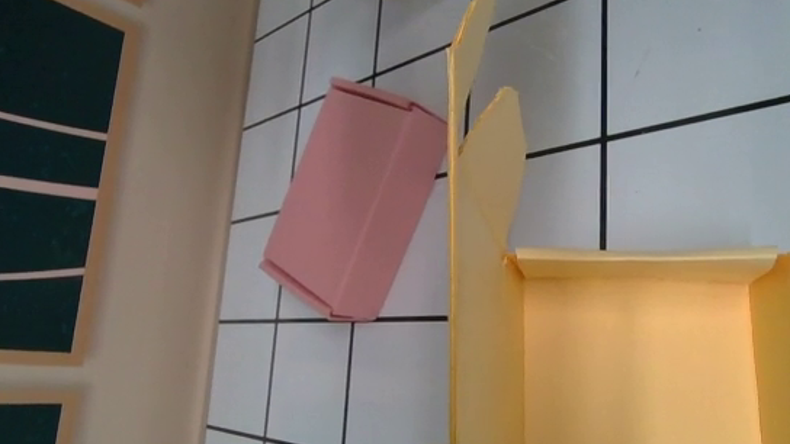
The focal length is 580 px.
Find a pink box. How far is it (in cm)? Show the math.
Pixel: (360, 187)
Edge pixels: (313, 305), (397, 95)
Size in the image = sqrt((397 - 313)^2 + (305 - 95)^2) = 226 px
True size ≈ 15.5 cm
Depth = focal length * true size / size in the image = 580 * 15.5 / 226 = 39.8 cm
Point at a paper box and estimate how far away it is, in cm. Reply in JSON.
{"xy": [642, 377], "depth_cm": 24.7}
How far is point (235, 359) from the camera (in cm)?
52.9
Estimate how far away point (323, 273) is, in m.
0.400
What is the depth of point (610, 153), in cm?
32.0
